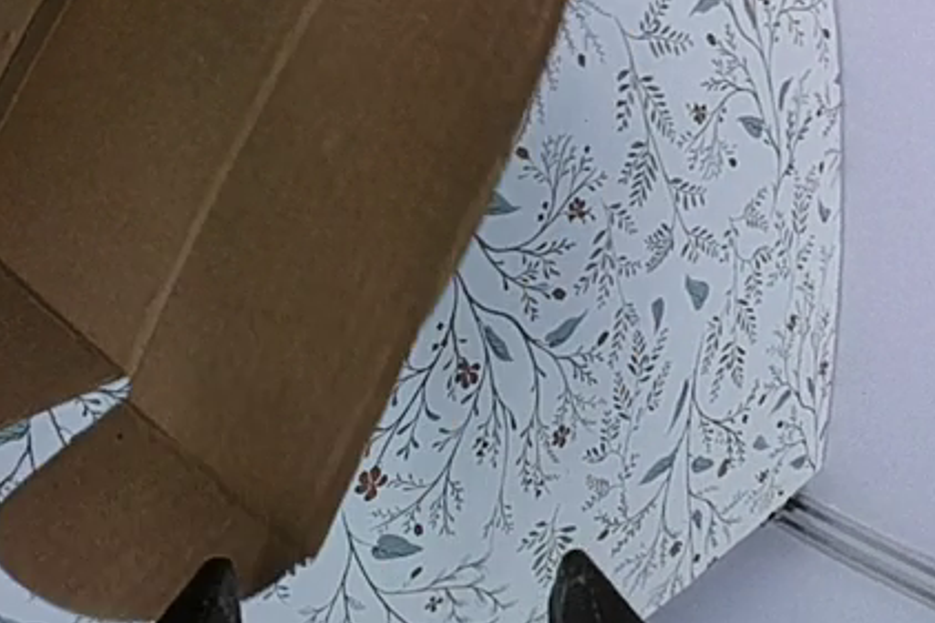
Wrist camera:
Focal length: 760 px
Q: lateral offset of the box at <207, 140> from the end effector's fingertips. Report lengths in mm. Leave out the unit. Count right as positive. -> -40
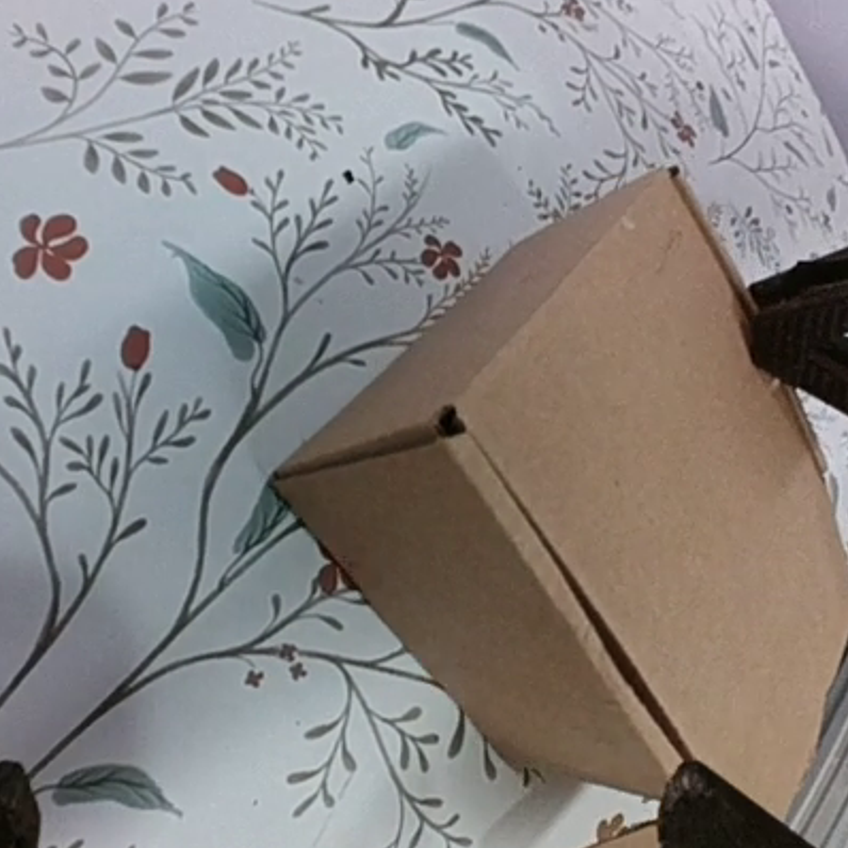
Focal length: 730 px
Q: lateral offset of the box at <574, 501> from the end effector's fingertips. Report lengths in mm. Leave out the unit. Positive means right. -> 38
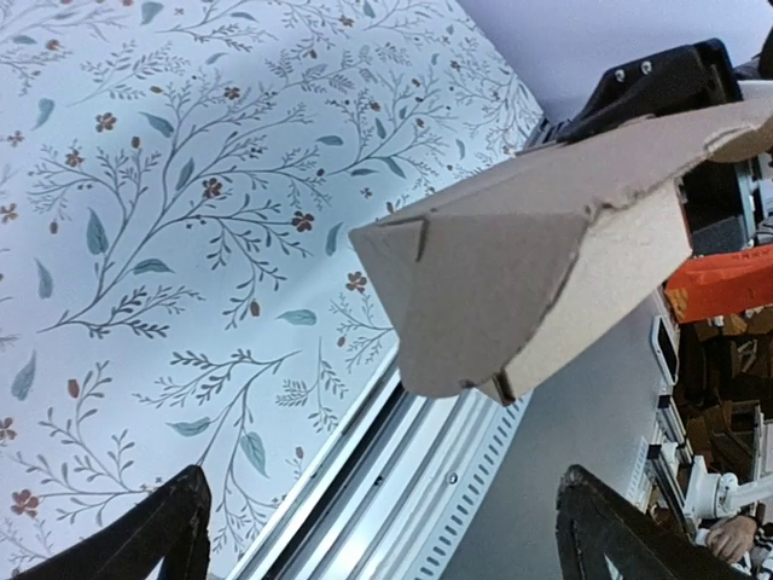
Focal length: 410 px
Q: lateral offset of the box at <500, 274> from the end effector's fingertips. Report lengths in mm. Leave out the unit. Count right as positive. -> 20
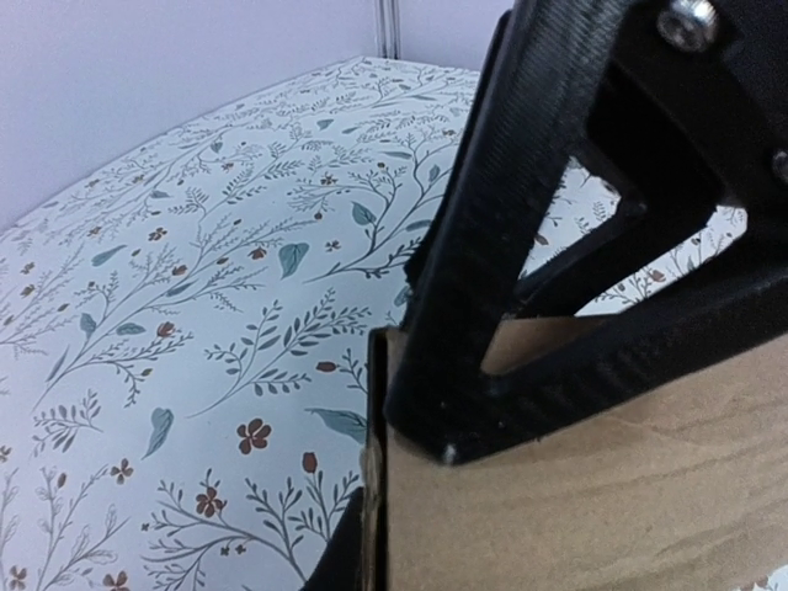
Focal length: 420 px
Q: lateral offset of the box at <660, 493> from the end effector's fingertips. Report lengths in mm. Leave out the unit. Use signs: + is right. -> 44
